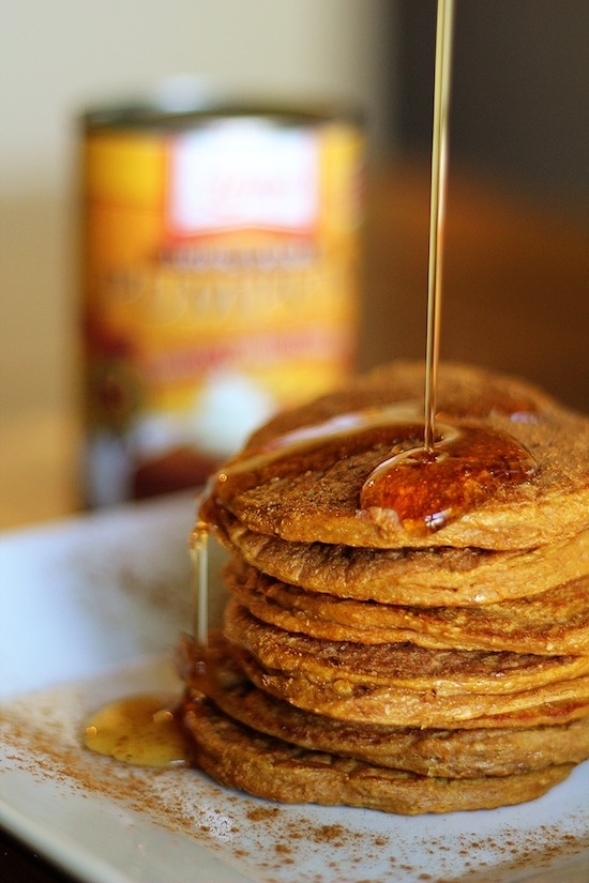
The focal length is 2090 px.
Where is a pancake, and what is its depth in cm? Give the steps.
Location: (345, 773)
Opposite edges: (197, 750), (567, 776)
Span in the image = √((567 − 197)² + (776 − 750)²) = 371 px
Real span ≈ 8.0 cm
Depth = focal length × real span ÷ span in the image = 2090 × 8.0 ÷ 371 = 45.1 cm
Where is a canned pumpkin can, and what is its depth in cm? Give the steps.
Location: (211, 284)
Opposite edges: (140, 496), (266, 110)
Span in the image = √((266 − 140)² + (496 − 110)²) = 406 px
Real span ≈ 11.6 cm
Depth = focal length × real span ÷ span in the image = 2090 × 11.6 ÷ 406 = 59.7 cm
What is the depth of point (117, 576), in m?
0.56
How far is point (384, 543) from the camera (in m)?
0.43
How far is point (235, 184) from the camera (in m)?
0.60
